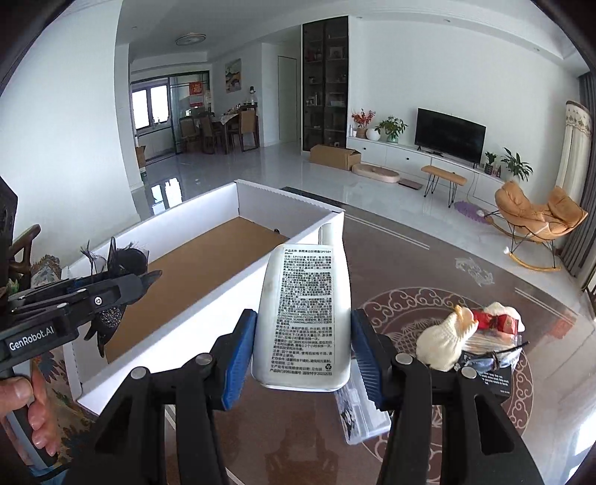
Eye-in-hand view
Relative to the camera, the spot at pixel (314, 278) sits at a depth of 4.6 in.
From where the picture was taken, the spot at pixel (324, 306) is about 4.2 in away.
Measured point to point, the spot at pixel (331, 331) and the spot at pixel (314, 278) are 1.2 in apart.
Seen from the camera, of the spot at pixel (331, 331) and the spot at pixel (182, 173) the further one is the spot at pixel (182, 173).
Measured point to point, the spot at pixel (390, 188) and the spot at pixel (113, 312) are 98.3 in apart.
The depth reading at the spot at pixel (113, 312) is 4.4 in.
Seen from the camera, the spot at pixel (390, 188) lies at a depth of 88.1 in.
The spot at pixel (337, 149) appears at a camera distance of 103.4 in.
